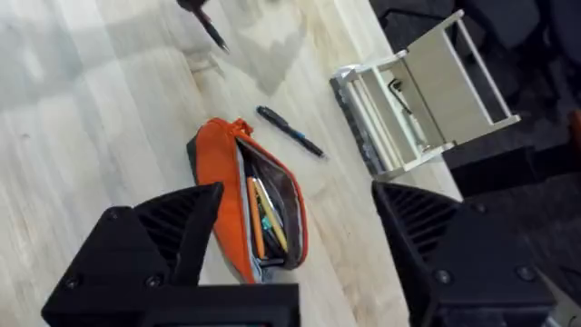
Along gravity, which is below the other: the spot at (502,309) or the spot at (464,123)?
It's the spot at (464,123).

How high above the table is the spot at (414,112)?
It's 5.2 cm up.

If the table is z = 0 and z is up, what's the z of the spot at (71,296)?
Its height is 37.3 cm.

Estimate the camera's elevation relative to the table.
It's 47.6 cm up.

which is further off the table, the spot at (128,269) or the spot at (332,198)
The spot at (128,269) is higher.

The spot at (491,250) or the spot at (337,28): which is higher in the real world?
The spot at (491,250) is higher.

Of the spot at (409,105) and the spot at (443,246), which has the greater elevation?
The spot at (443,246) is higher.

